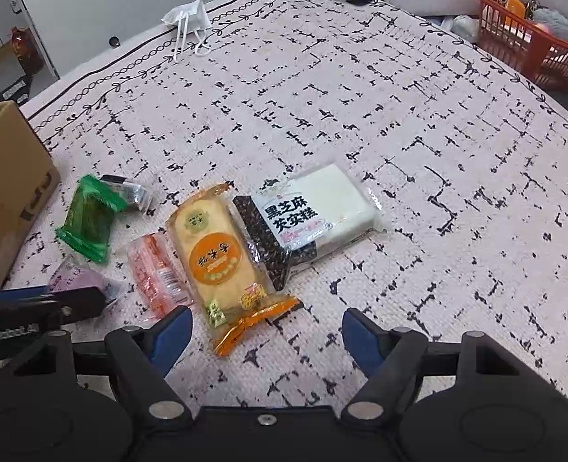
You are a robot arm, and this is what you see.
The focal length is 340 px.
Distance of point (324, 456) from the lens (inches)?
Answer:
About 1.8in.
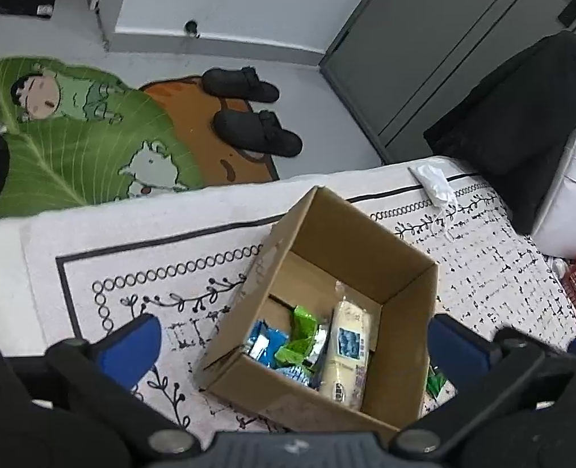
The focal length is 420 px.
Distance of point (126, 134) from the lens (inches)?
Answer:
About 40.4in.
